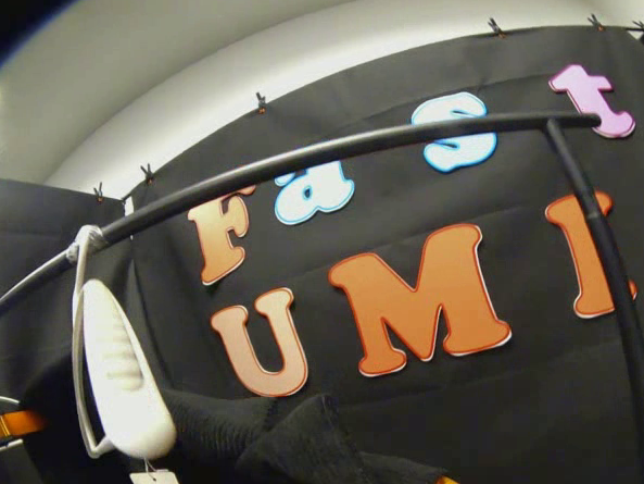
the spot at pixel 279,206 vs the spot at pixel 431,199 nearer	spot at pixel 431,199
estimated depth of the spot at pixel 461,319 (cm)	72
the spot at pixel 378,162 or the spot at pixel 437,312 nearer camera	spot at pixel 437,312
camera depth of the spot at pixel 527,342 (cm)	64
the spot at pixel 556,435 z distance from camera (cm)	54
